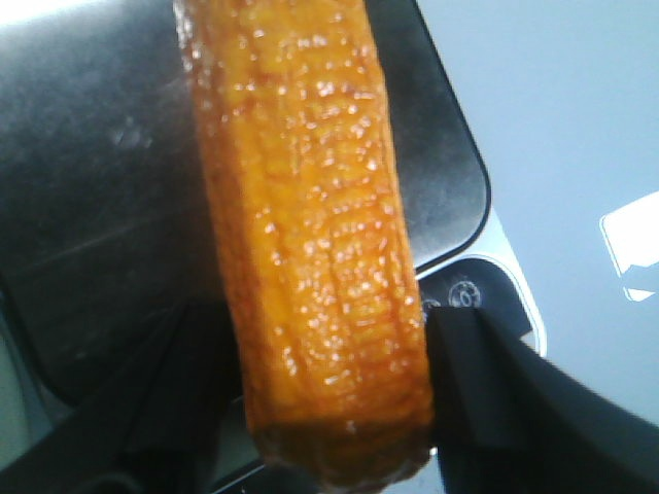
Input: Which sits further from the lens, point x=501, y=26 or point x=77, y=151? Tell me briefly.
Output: It would be point x=501, y=26.
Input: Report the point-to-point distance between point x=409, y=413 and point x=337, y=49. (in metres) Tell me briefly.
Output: 0.069 m
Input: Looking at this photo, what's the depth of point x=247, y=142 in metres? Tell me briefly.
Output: Its depth is about 0.092 m.
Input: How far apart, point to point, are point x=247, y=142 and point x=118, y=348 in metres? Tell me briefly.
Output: Approximately 0.067 m.
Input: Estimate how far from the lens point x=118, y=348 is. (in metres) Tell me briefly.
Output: Point x=118, y=348 sits about 0.125 m away.
